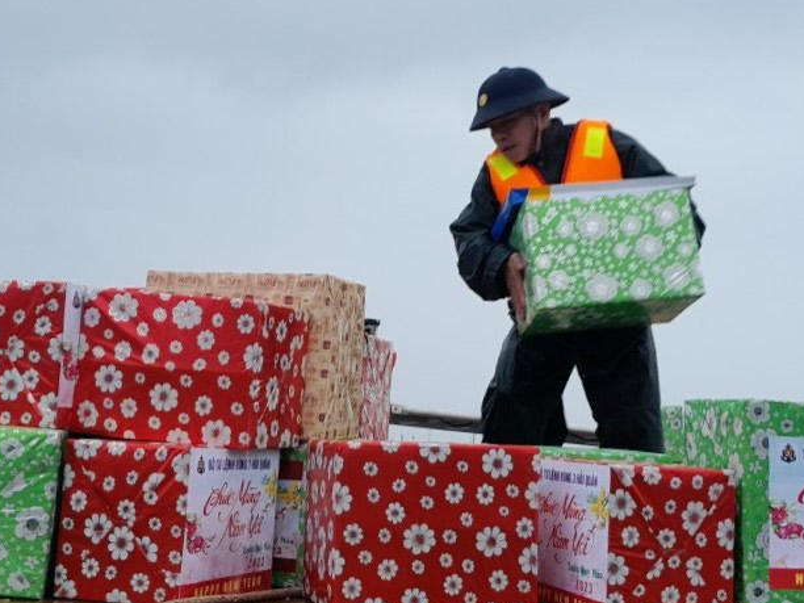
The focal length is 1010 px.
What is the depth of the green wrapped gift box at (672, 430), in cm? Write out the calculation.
Edges: (673, 405), (675, 462)
Real size ≈ 19.6 cm
Size in the image = √((675 − 673)² + (462 − 405)²) = 57 px
Distance from the camera = focal length × real size / size in the image = 1010 × 19.6 / 57 = 347.3 cm
